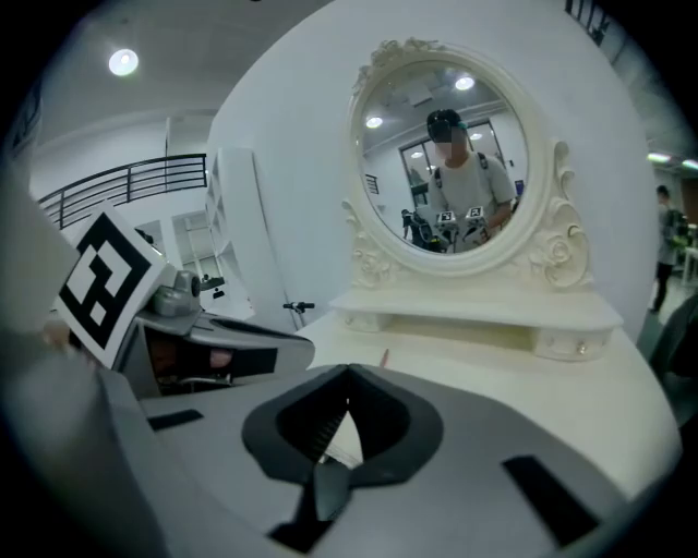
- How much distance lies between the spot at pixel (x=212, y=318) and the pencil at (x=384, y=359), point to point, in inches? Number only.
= 13.6
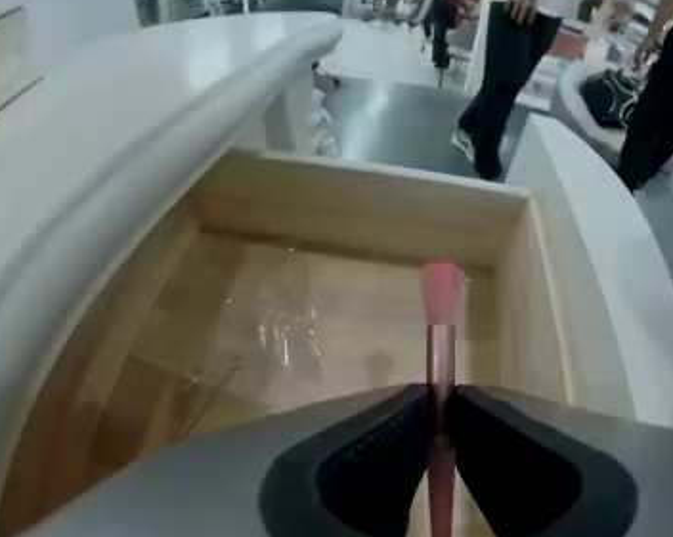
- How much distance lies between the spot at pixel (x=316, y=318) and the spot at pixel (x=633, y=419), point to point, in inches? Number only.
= 7.2
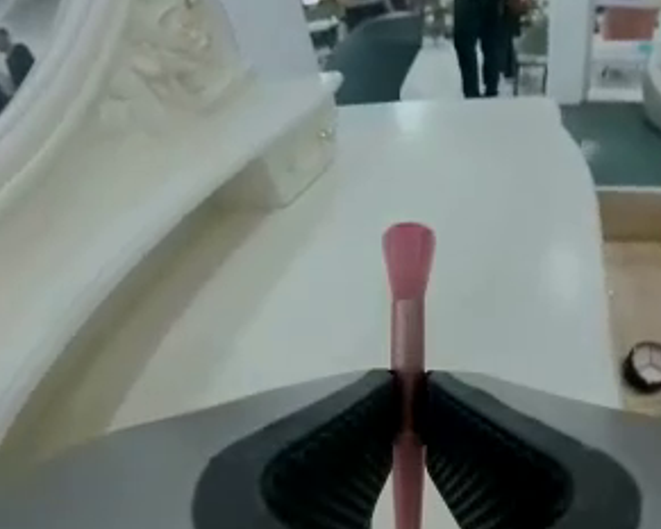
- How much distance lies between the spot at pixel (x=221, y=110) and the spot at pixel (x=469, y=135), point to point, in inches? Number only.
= 12.2
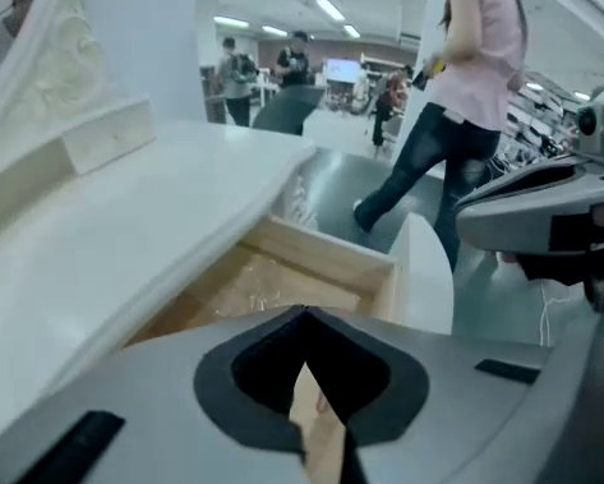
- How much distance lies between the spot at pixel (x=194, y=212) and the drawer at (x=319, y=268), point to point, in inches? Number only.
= 7.4
